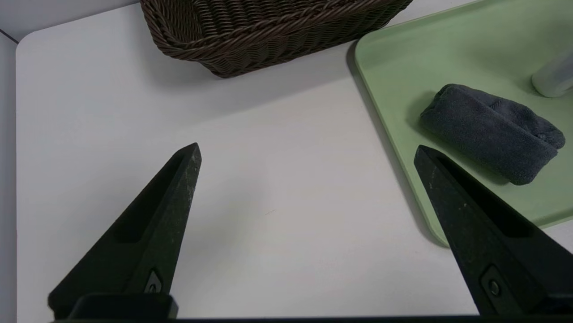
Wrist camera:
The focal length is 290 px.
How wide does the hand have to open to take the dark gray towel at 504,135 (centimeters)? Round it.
7

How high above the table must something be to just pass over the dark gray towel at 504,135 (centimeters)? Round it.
6

